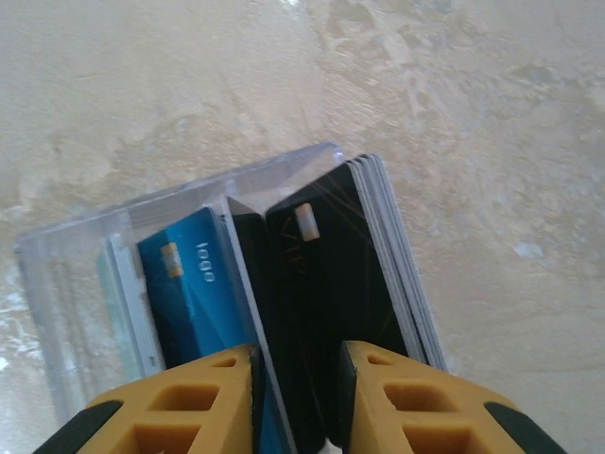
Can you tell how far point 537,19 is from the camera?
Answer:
210 millimetres
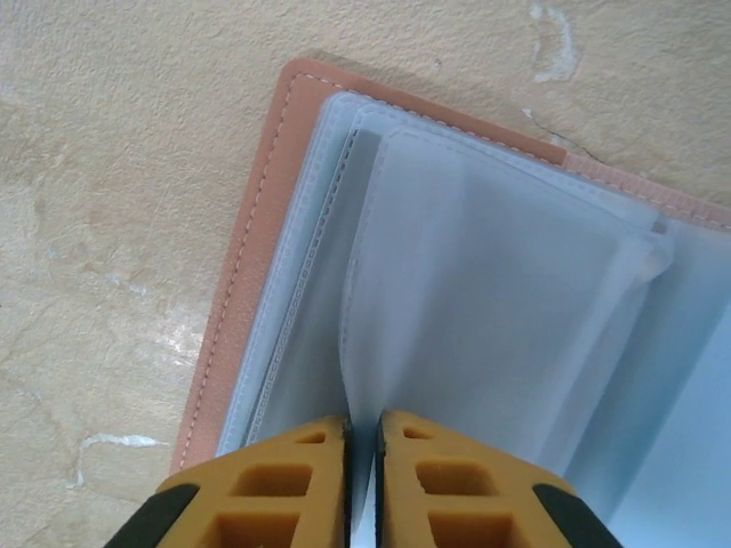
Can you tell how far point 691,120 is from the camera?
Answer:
88 millimetres
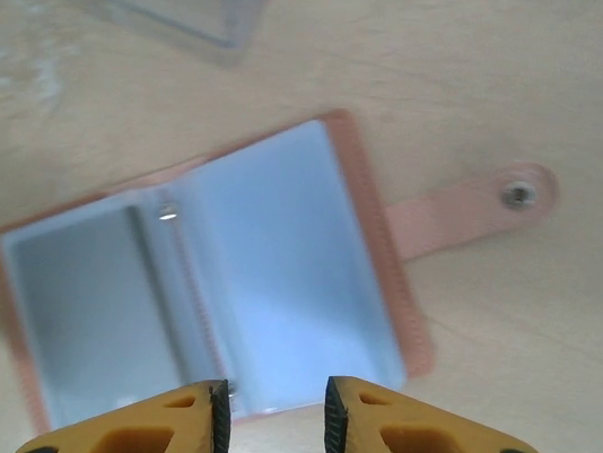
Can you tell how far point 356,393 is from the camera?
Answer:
82 millimetres
